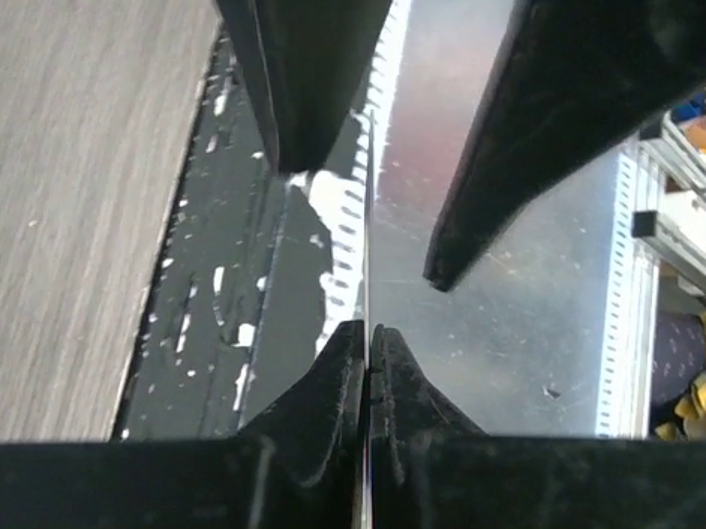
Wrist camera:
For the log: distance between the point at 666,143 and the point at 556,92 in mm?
Roughly 781 mm.

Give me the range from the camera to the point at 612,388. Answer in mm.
Roughly 653 mm.

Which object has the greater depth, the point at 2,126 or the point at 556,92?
The point at 2,126.

